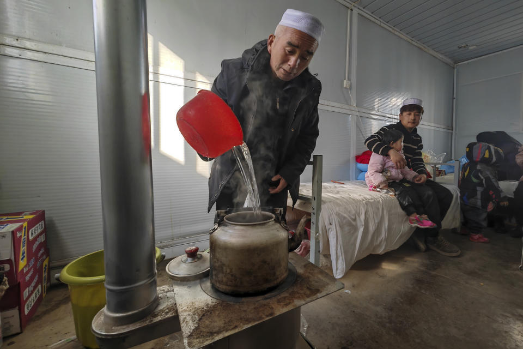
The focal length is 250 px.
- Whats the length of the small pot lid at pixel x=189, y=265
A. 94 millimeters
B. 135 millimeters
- B
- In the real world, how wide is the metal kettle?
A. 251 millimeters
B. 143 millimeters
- A
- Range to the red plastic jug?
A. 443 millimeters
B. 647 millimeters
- B
